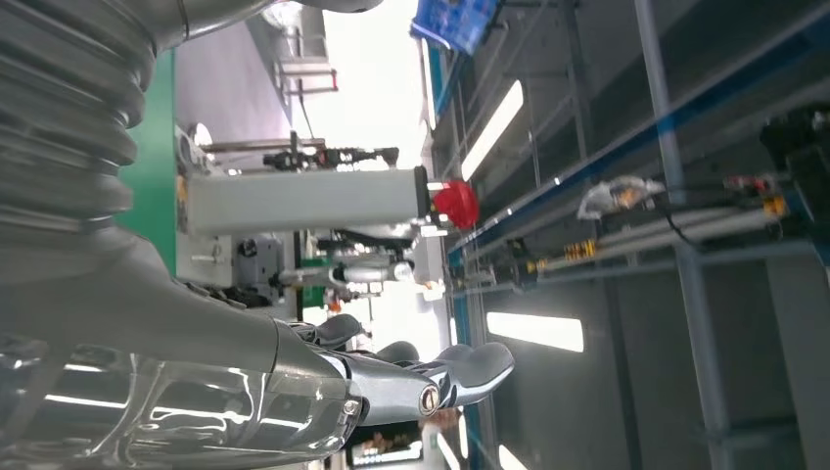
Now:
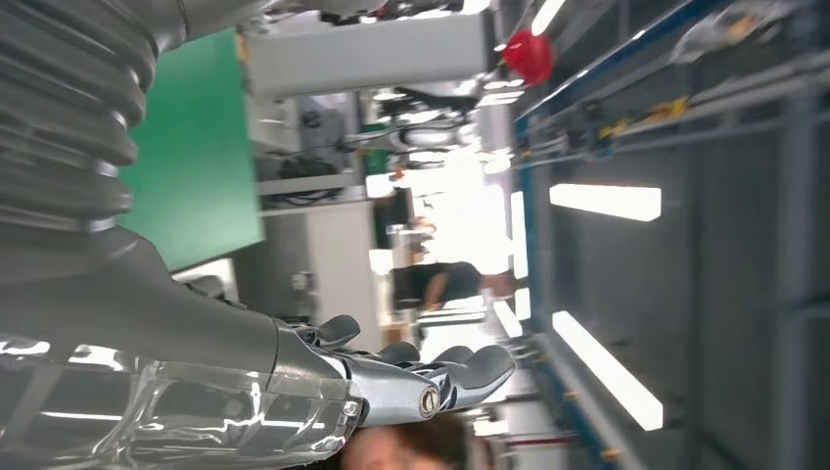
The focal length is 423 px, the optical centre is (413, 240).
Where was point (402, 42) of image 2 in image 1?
[342, 190]
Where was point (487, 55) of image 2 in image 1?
[420, 205]
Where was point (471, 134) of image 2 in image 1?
[405, 273]
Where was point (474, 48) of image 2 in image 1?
[408, 198]
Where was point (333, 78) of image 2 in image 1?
[272, 219]
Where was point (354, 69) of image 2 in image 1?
[294, 211]
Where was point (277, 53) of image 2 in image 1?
[218, 194]
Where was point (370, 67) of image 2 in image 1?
[310, 210]
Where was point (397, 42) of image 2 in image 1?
[337, 190]
